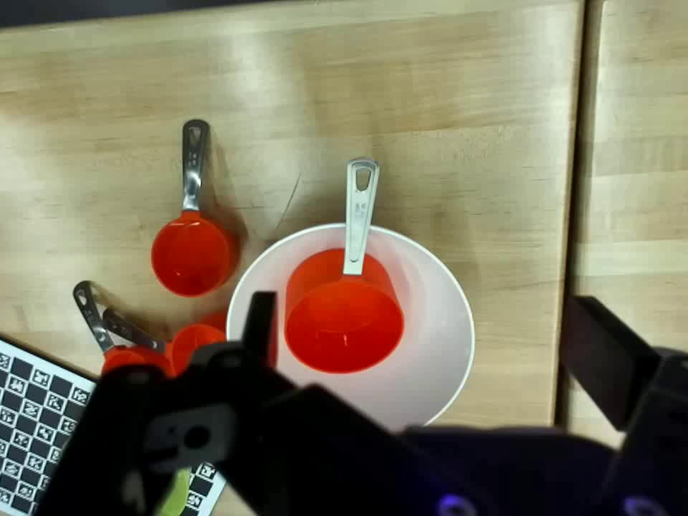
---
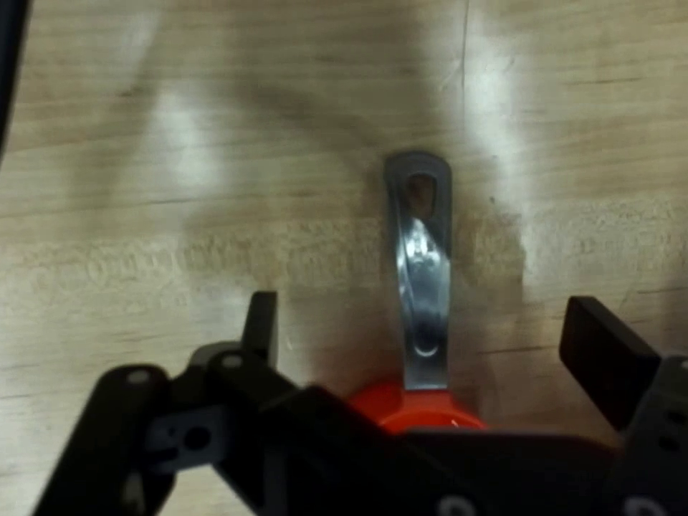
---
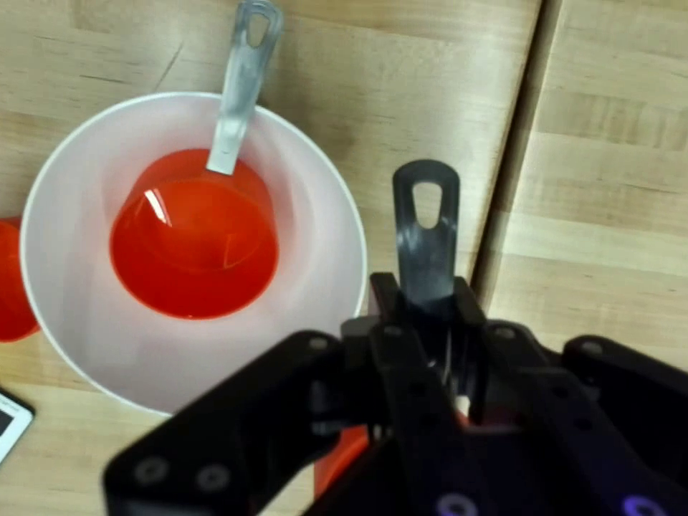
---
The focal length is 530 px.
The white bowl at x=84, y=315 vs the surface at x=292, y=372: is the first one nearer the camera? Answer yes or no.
no
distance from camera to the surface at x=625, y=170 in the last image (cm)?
34.3
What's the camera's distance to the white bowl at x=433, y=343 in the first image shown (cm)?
40.7
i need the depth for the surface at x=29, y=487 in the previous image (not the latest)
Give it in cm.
18.3
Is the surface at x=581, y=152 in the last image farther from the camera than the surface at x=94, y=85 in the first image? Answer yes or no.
no
